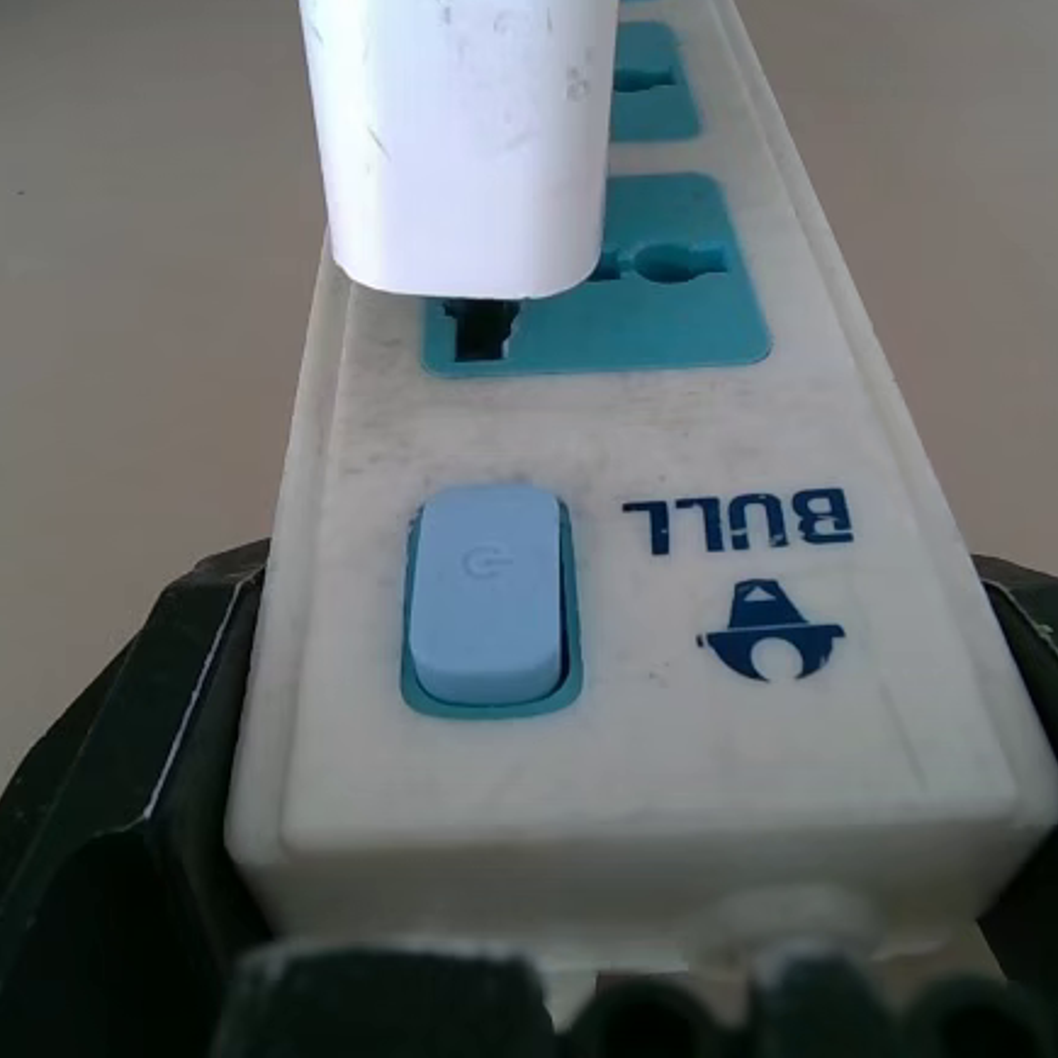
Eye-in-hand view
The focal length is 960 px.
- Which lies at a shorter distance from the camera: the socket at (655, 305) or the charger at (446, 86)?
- the charger
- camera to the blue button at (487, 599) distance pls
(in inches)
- 2.7 inches
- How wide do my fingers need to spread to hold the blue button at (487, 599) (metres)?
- 0.012 metres
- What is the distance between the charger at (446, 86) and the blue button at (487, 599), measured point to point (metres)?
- 0.036 metres
